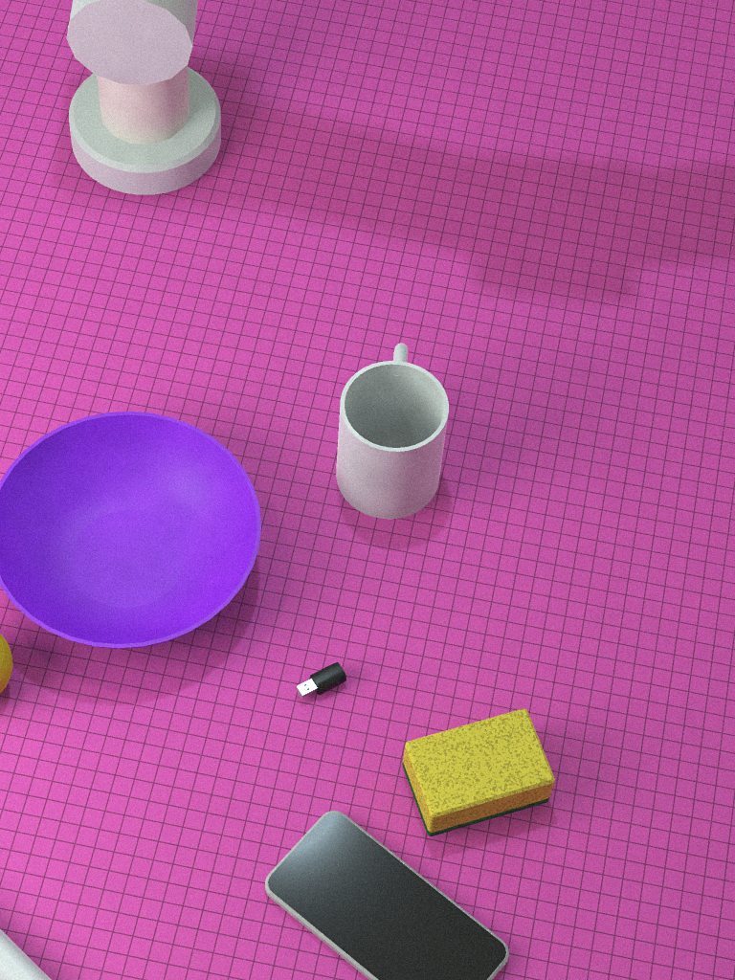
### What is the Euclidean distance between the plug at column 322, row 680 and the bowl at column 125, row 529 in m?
It comes to 0.19m.

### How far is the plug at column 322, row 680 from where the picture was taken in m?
Approximately 1.45m.

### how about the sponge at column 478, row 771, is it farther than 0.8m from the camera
yep

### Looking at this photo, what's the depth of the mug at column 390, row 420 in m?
1.55m from the camera.

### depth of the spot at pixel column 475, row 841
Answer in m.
Close to 1.41m.

